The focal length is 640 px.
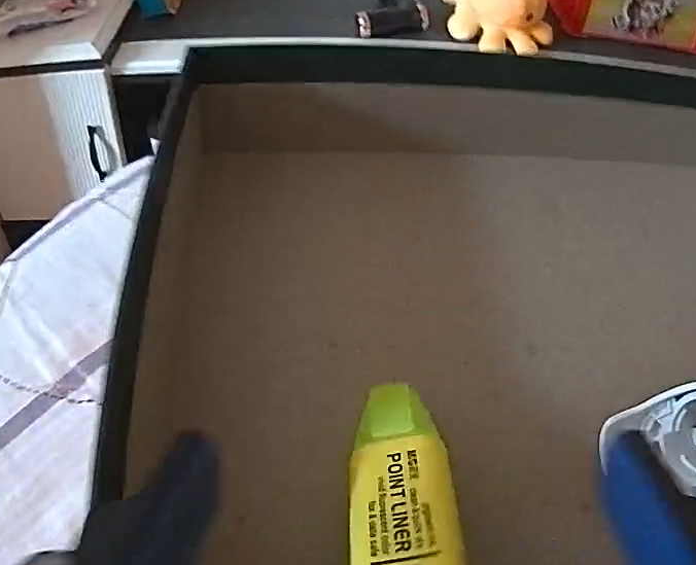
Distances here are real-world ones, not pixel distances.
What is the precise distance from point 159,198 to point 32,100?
89.4 centimetres

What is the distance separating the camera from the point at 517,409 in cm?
20.1

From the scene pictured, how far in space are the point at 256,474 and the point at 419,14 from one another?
0.957 m

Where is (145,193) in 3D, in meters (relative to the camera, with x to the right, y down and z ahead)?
(-0.062, -0.027, 0.187)

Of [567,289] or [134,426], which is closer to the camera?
[134,426]

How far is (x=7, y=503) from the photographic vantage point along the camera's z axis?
6.72 inches

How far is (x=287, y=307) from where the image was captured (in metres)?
0.224

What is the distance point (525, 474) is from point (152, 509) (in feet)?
0.430

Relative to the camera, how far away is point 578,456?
190 millimetres

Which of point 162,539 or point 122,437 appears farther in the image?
point 122,437

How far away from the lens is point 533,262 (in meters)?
0.246

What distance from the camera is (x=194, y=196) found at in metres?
0.245

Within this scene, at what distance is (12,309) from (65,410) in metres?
0.053

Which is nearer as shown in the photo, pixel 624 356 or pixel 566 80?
pixel 624 356

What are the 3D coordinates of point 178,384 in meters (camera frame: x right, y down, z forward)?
(-0.054, 0.032, 0.195)

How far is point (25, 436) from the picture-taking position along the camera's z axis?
0.187 m

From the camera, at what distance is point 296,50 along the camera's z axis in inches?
9.72
